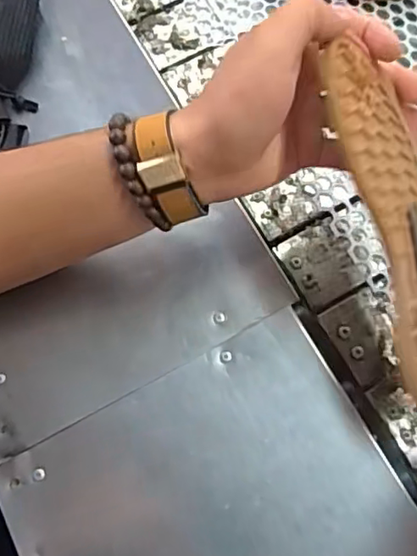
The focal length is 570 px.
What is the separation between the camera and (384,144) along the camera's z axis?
0.341 meters

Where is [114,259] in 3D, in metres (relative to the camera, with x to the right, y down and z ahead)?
(-0.073, -0.014, 0.444)

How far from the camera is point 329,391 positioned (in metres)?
0.386

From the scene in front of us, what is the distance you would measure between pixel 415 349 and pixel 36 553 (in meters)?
0.270

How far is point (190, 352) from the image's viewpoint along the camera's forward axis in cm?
40.6

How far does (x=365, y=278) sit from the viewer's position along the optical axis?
44.2 centimetres

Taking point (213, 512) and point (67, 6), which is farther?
point (67, 6)

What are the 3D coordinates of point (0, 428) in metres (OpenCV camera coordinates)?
(-0.143, 0.104, 0.395)

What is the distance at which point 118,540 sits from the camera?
368 millimetres

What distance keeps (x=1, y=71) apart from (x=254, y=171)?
25.7 centimetres

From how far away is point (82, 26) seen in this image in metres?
0.500

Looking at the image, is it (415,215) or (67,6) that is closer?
(415,215)

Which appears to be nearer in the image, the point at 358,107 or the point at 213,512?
the point at 358,107

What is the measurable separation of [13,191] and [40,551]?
22.9 centimetres

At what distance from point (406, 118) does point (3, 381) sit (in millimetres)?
330

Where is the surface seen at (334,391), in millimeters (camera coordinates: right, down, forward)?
(87, 78, 386)

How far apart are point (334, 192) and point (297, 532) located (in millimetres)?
260

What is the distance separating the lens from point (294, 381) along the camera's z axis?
39.2cm

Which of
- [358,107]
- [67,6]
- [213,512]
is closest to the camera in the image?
[358,107]

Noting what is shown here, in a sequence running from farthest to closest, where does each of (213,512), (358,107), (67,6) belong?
(67,6) > (213,512) > (358,107)

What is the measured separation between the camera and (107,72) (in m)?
0.479

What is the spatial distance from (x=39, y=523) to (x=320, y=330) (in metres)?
0.237

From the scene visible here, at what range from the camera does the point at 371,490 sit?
1.210 ft
